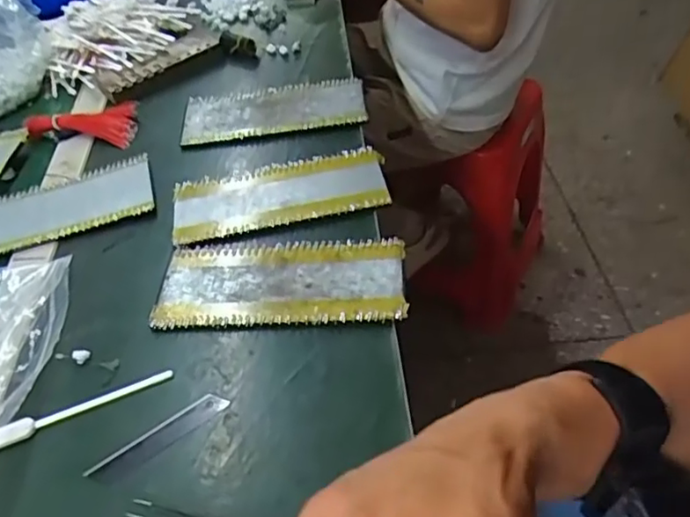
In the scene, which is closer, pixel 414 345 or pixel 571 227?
pixel 414 345

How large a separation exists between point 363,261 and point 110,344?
0.684 feet

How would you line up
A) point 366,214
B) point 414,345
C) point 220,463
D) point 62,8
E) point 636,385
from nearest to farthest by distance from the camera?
point 636,385 → point 220,463 → point 366,214 → point 62,8 → point 414,345

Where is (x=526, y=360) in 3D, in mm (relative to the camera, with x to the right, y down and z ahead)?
(391, 221, 1298)

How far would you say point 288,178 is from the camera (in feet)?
1.852

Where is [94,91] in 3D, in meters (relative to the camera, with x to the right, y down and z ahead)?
(-0.292, -0.196, 0.693)

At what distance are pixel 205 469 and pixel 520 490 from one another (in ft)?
0.747

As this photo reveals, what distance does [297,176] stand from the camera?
56.7 centimetres

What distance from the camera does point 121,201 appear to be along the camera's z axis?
22.21 inches

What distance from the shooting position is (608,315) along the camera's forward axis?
1.315 metres

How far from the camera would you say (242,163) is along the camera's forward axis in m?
0.601

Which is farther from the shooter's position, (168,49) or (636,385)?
(168,49)

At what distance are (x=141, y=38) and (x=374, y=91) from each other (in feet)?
1.306

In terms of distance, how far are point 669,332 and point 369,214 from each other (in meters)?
0.257

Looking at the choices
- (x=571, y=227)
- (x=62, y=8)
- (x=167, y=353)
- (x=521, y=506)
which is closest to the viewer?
(x=521, y=506)

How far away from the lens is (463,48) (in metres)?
0.890

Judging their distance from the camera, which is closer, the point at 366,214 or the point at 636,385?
the point at 636,385

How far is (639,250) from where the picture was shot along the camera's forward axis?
140.2cm

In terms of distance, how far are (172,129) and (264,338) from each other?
29.8 centimetres

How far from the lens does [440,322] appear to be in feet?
4.147

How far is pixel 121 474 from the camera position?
15.43 inches

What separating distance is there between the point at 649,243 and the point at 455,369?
1.919 ft

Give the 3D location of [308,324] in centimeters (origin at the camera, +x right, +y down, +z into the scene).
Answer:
(-2.8, 5.0, 45.7)
